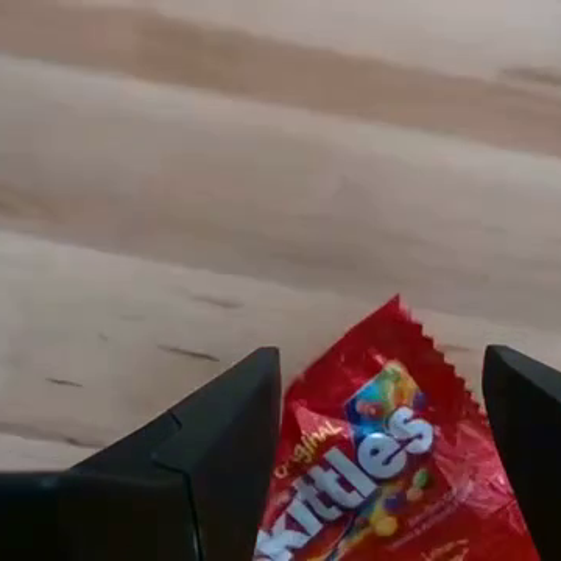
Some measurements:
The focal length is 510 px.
Please say distance from gripper finger tip until the red candy packet @ x=391, y=491.
3cm
